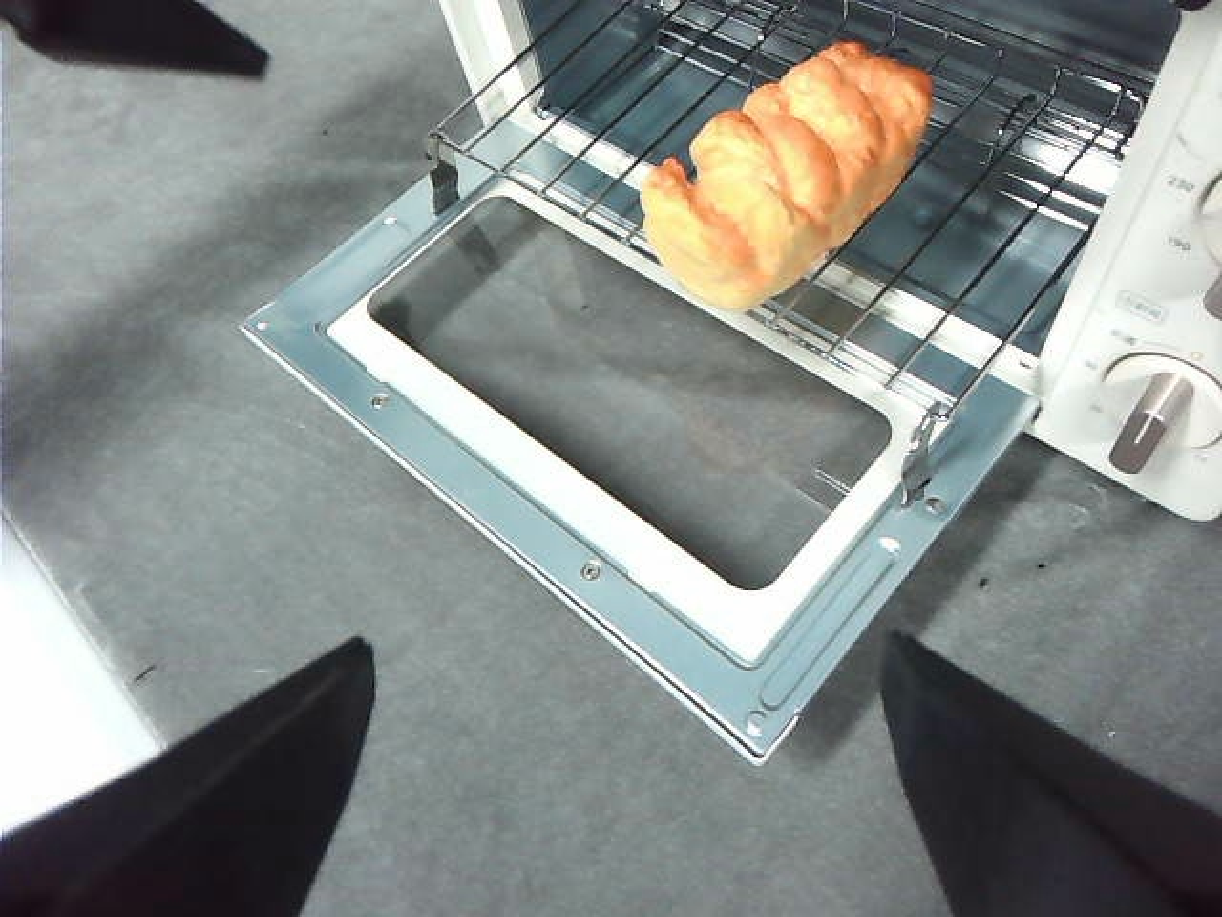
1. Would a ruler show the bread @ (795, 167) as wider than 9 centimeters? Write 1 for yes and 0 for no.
0
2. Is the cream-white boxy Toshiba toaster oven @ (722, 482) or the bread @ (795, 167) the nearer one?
The bread, by the look of it.
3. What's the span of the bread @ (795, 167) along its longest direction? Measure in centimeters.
About 10.0 centimeters.
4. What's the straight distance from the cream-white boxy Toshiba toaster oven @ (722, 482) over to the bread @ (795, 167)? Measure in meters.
Best guess: 0.137 meters.
